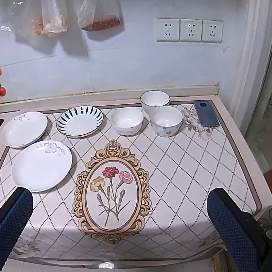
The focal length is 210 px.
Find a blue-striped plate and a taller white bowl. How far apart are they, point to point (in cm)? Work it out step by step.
Blue-striped plate: at (81, 121), depth ≈ 80.1 cm
Taller white bowl: at (154, 99), depth ≈ 77.4 cm
Gap in the image plane ≈ 29.2 cm
Depth gap = 80.1 − 77.4 = 2.7 cm
Straight-line distance = √(gap in the image plane² + depth gap²) = √(29.2² + 2.7²) = 29.3 cm
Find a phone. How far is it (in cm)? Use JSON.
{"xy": [205, 109], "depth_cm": 78.6}
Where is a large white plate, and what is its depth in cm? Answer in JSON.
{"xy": [42, 165], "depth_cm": 63.8}
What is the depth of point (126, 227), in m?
0.477
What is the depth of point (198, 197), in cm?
51.5
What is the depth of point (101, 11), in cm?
61.1
